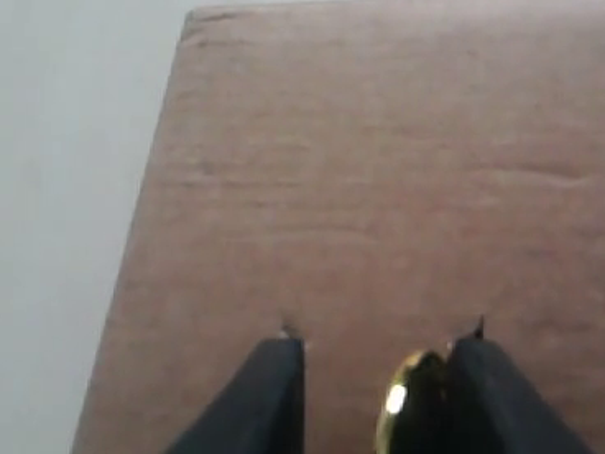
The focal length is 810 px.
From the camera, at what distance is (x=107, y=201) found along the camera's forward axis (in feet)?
0.968

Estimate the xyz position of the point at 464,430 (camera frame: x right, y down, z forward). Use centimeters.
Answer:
(2.1, 2.6, 10.4)

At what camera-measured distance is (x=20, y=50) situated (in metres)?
0.339

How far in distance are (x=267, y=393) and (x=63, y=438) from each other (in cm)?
18.7

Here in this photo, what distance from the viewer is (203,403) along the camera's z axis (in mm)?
137

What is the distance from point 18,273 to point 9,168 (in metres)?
0.045

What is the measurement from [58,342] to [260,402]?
19.9 cm

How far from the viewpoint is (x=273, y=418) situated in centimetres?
9.3

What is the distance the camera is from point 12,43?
1.121ft

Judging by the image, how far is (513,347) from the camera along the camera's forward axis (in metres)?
0.121

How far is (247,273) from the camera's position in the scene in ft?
0.473

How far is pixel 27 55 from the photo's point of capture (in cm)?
33.7

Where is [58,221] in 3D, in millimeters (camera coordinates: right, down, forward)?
(-86, -2, 299)

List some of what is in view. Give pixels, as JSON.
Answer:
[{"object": "box", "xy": [546, 157]}]
